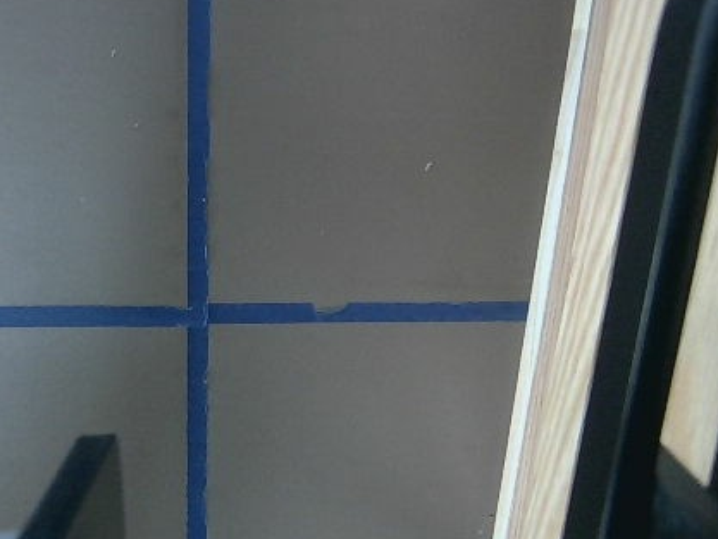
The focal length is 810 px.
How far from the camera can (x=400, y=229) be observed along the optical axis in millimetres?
381

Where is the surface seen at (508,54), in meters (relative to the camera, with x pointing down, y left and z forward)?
(-0.099, -0.068, 0.374)

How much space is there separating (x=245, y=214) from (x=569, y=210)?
5.75 inches

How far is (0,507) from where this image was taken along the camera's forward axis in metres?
0.37

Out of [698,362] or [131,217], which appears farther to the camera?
[131,217]

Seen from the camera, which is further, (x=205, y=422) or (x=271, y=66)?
(x=205, y=422)

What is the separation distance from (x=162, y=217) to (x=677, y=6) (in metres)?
0.28

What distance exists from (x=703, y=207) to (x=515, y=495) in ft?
1.02

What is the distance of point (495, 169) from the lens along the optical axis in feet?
1.26

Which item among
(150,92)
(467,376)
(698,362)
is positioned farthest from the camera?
(467,376)

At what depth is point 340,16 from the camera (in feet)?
1.17

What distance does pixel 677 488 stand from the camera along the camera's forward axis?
0.13m

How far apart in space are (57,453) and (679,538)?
12.58 inches

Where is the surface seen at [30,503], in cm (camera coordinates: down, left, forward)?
(11.2, 15.7, 37.6)

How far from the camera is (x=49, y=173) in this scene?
0.35m

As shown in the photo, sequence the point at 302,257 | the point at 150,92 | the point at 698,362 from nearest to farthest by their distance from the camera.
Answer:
the point at 698,362, the point at 150,92, the point at 302,257

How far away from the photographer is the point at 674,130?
4.43 inches

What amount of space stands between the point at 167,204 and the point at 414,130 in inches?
4.62

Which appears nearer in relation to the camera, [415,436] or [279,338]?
[279,338]

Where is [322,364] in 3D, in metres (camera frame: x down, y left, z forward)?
(0.046, 0.018, 0.388)

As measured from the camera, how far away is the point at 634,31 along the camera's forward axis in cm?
31.9

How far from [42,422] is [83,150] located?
0.13 m

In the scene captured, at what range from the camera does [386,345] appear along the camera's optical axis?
1.287 ft
